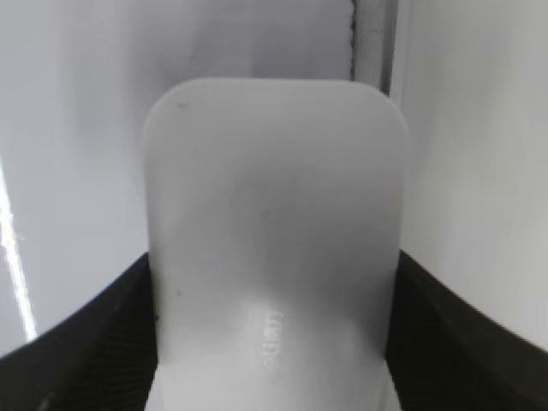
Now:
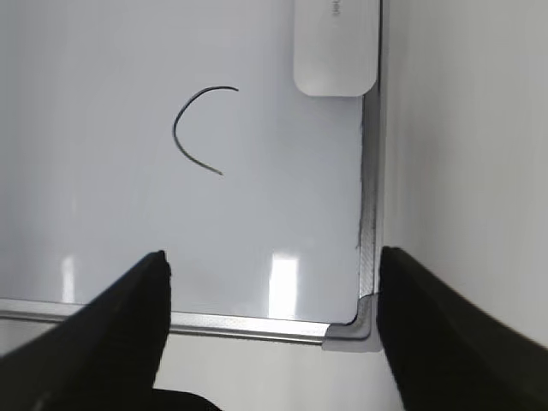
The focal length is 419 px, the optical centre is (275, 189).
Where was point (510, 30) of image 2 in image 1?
out of view
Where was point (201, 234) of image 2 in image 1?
out of view
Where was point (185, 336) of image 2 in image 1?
out of view
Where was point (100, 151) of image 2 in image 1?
out of view
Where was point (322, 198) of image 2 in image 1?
out of view
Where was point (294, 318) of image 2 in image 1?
out of view
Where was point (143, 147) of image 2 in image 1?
out of view
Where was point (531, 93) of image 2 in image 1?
out of view
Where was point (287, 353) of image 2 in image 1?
out of view
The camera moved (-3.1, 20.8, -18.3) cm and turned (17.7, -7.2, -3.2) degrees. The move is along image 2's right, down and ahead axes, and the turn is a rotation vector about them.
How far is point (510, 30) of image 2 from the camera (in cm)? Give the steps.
Match in image 1: out of view, so can't triangulate
Depth by eye ≈ 33.1 cm
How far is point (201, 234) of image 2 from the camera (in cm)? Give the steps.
Match in image 1: out of view, so can't triangulate
Depth by eye ≈ 35.6 cm
